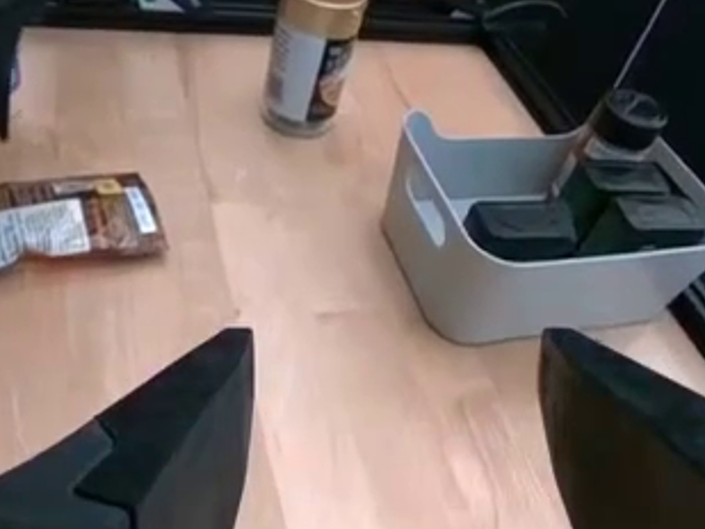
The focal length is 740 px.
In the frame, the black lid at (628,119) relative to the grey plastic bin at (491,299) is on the right.
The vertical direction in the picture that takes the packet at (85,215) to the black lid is up.
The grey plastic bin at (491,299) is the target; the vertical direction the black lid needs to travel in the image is down.
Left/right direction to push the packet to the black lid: right.
